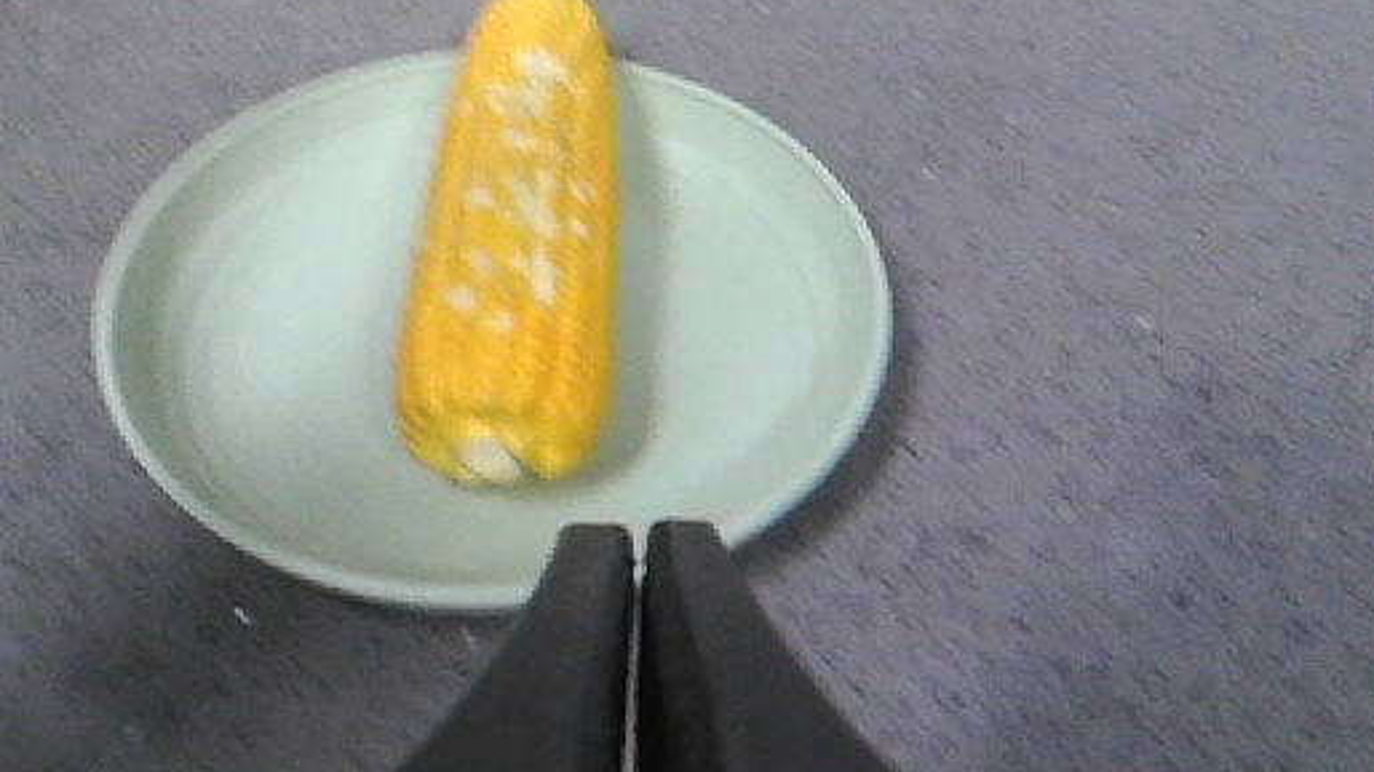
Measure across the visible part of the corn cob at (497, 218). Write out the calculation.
Real size ≈ 4.5 cm
Edge pixels: (425, 214), (617, 226)
Size in the image = sqrt((617 - 425)^2 + (226 - 214)^2) = 192 px
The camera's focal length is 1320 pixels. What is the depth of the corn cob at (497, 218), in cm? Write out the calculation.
Distance = focal length * real size / size in the image = 1320 * 4.5 / 192 = 30.9 cm
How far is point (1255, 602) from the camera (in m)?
0.29
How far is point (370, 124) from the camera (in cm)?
38.3
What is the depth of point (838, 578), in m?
0.29
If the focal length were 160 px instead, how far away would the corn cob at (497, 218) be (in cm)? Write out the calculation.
Distance = focal length * real size / size in the image = 160 * 4.5 / 192 = 3.8 cm
